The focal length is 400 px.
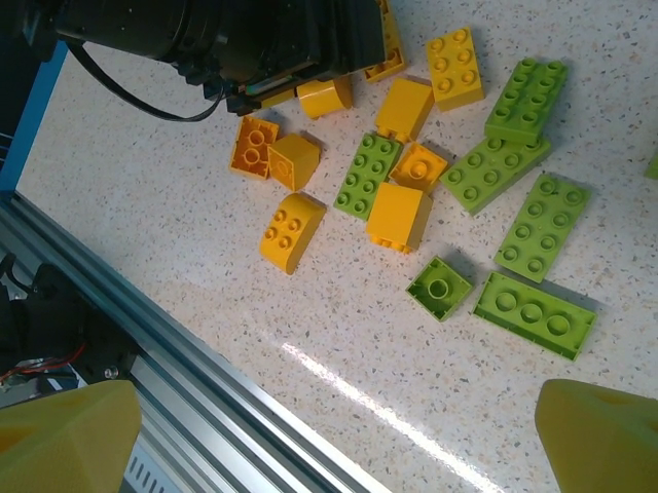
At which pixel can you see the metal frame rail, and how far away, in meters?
[154,349], 0.405 meters

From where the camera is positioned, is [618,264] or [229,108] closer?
[618,264]

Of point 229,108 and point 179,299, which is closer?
point 229,108

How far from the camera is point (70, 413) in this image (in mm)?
73

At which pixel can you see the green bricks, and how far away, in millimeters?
(534,313), 250 millimeters

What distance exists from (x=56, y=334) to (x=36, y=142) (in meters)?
0.303

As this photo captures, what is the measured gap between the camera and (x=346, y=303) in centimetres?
31.6

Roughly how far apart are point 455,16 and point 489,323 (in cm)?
22.8

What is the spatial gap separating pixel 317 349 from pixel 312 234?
0.093m

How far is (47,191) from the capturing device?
521 millimetres

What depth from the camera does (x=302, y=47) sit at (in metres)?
0.220

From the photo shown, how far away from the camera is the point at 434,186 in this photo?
28.9 centimetres

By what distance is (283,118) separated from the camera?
0.363 m

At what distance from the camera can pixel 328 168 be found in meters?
0.336

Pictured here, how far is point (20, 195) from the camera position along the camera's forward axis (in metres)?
0.558

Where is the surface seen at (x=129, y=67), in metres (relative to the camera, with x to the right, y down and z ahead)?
(-0.240, -0.219, 0.474)

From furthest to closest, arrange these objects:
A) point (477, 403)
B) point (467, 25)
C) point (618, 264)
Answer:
1. point (467, 25)
2. point (477, 403)
3. point (618, 264)

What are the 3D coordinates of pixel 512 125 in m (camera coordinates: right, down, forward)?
(0.111, -0.076, 0.243)

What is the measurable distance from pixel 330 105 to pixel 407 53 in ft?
0.245
